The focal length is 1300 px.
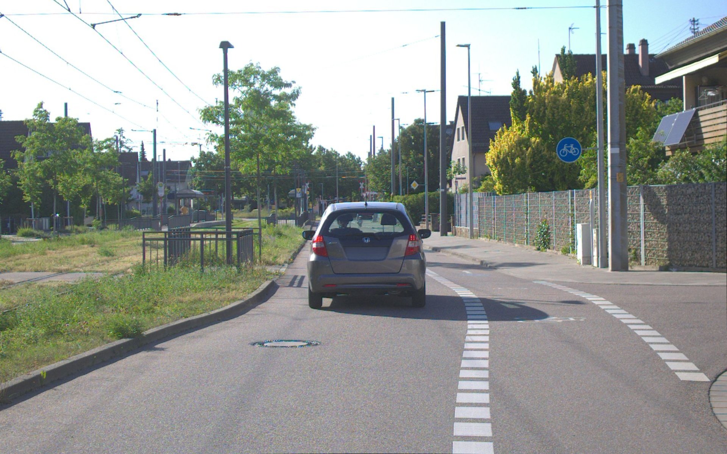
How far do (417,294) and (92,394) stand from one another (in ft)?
25.3

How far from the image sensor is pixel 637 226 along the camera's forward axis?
2904 centimetres

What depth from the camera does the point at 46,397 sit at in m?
10.1

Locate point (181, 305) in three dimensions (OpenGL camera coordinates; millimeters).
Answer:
(-2462, -1135, -17799)

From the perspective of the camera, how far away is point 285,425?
8.90 metres

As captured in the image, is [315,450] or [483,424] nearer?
[315,450]

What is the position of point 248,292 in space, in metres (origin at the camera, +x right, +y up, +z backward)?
(-1.78, -1.10, -20.52)

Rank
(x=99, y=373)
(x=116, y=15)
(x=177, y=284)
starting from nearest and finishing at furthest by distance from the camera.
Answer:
(x=99, y=373) → (x=177, y=284) → (x=116, y=15)

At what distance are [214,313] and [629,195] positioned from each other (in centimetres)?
1482

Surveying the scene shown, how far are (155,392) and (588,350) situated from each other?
4871 mm

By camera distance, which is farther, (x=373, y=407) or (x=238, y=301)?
(x=238, y=301)

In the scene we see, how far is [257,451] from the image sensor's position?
26.4 ft

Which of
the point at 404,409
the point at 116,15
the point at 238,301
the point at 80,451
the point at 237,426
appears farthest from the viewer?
the point at 116,15

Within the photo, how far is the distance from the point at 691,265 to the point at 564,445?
20.5 m

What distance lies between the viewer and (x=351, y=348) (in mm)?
13489

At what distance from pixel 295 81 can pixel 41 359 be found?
1195 inches

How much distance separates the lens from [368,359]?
12577 millimetres

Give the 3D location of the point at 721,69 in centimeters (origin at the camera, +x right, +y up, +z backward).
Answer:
(1170, 492, -4215)

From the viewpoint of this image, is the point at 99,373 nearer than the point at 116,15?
Yes

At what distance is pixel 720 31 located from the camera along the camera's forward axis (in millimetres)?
40508

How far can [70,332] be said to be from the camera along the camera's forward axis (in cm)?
1429

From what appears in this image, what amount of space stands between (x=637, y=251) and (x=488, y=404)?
19753 millimetres

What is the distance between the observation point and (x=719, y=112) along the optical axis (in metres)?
37.8
